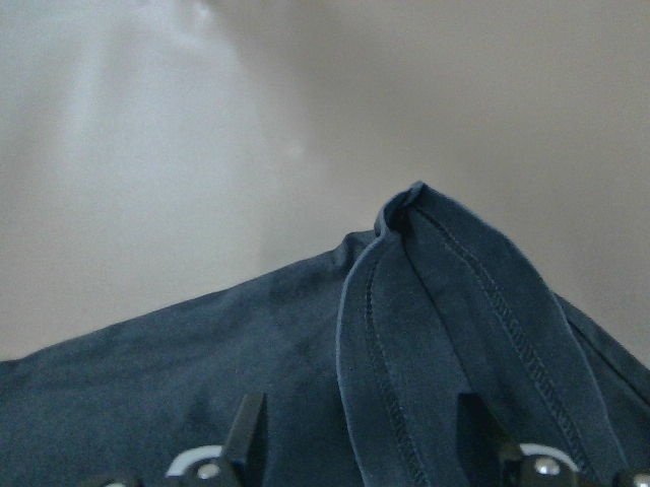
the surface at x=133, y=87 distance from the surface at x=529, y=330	0.248 m
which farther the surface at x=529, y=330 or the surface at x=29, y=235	The surface at x=29, y=235
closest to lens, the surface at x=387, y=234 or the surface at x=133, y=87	The surface at x=387, y=234
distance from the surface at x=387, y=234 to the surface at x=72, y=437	0.143 m
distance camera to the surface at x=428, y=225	0.197 m
